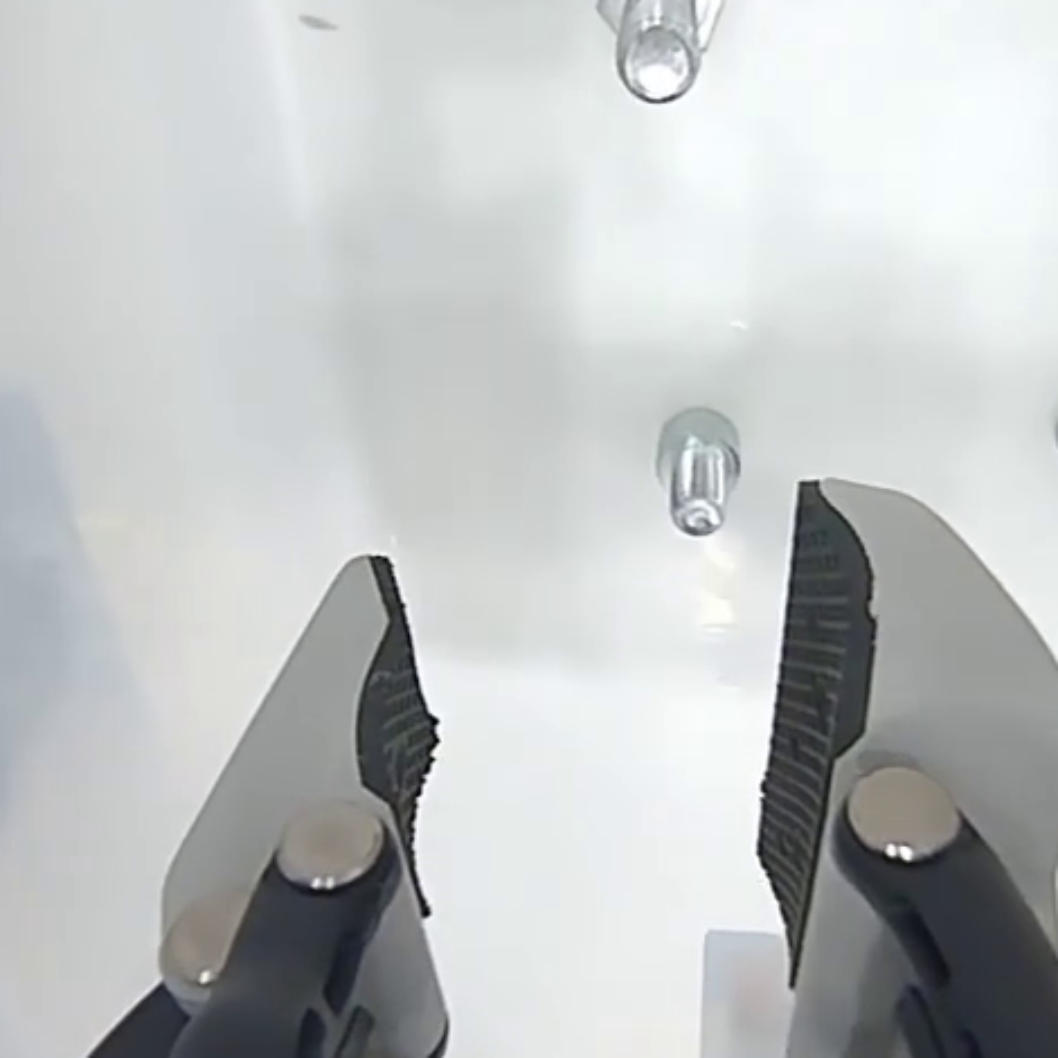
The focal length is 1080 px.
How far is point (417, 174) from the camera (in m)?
0.14
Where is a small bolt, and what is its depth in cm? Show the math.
Location: (694, 476)
Edge pixels: (688, 411), (711, 535)
Size in pixels = sqrt((711 - 688)**2 + (535 - 411)**2) = 126 px
Actual size ~ 1.9 cm
Depth = focal length * actual size / size in pixels = 1080 * 1.9 / 126 = 16.3 cm
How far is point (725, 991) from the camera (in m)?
0.15
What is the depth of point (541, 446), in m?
0.17
